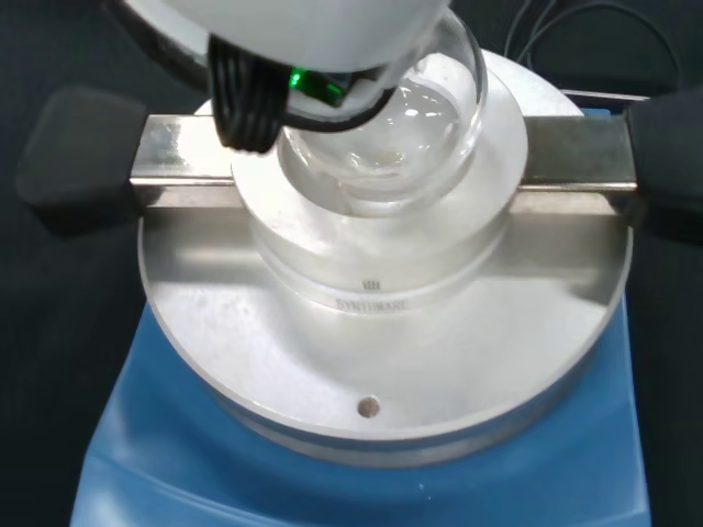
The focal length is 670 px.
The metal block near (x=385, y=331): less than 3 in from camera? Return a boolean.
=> False
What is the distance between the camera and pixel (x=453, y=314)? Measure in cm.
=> Somewhere near 17.8 cm.
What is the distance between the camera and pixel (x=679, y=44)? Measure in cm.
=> Close to 35.1 cm.
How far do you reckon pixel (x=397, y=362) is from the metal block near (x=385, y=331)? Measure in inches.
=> Approximately 0.4 in.
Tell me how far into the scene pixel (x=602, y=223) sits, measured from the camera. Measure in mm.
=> It's roughly 187 mm from the lens.
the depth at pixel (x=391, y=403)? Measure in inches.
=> Somewhere near 6.6 in.
